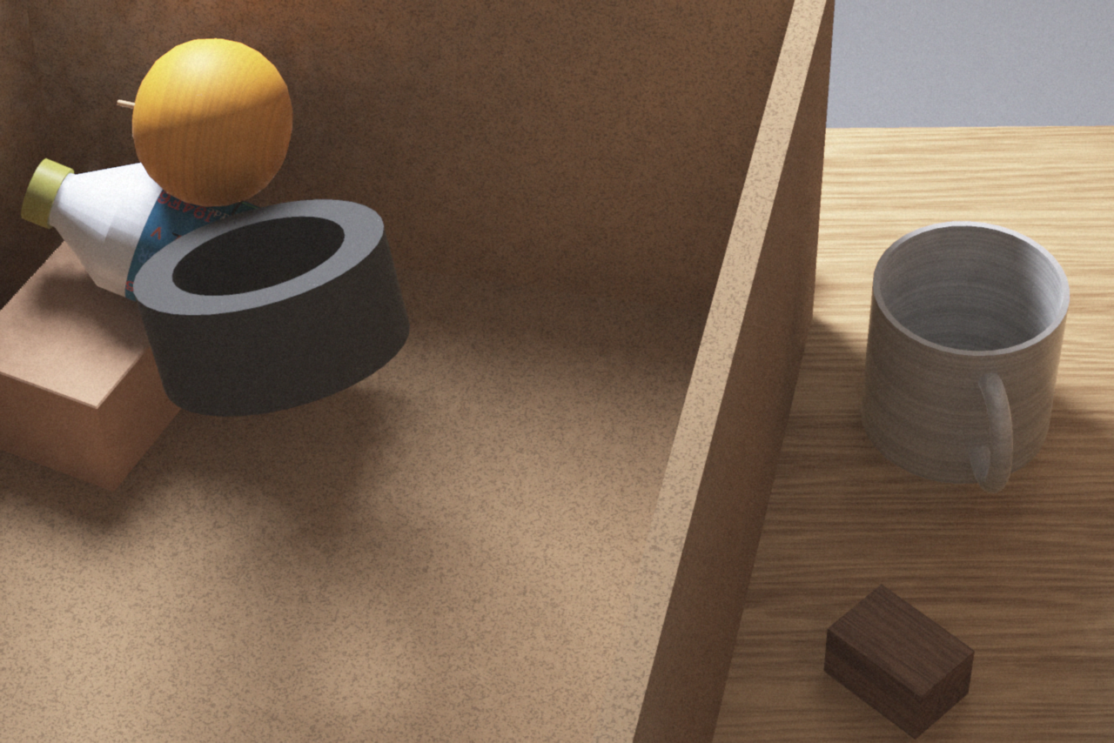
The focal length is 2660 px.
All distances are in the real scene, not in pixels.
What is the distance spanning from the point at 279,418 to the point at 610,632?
0.674 feet

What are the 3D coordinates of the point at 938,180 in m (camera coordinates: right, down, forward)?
(0.199, -0.100, 1.389)

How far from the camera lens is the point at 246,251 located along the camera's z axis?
1173 millimetres

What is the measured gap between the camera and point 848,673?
1.15 metres

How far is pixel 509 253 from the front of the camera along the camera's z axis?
4.331ft

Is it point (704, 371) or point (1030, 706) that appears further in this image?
point (1030, 706)

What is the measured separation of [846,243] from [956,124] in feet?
4.56

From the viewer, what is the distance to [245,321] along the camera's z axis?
108.8 centimetres

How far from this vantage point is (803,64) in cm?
111.0

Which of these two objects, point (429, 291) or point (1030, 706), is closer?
point (1030, 706)

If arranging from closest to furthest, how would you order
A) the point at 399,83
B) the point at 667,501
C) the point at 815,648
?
the point at 667,501, the point at 815,648, the point at 399,83

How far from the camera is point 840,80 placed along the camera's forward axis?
9.068 ft

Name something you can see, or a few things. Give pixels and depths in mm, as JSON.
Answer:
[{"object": "mug", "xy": [962, 391], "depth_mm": 1195}]

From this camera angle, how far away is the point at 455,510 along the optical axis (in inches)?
48.36

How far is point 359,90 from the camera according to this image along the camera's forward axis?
1.27 meters

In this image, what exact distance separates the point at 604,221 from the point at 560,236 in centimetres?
2.6

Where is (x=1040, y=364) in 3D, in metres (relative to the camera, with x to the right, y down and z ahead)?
(0.218, -0.003, 1.198)

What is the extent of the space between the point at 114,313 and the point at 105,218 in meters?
0.06
